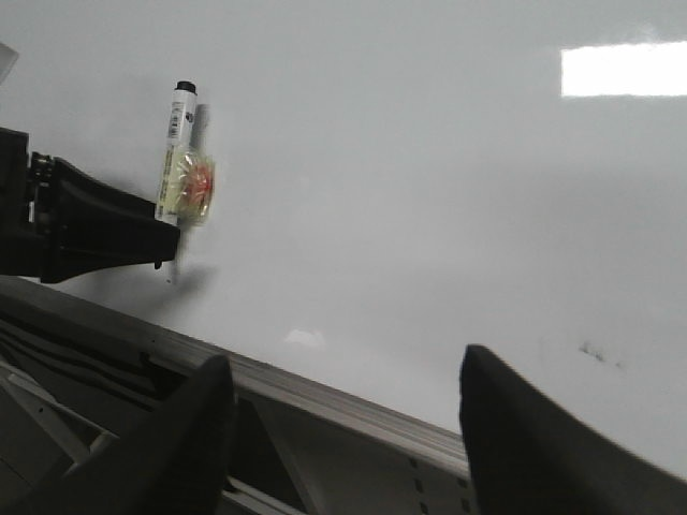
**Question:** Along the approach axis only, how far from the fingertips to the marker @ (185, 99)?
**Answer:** About 27.8 centimetres

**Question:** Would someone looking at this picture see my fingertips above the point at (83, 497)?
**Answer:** Yes

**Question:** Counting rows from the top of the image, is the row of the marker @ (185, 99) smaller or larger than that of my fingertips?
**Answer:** Smaller

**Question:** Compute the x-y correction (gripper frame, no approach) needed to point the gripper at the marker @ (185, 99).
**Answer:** Left: 10.8 centimetres and up: 3.8 centimetres

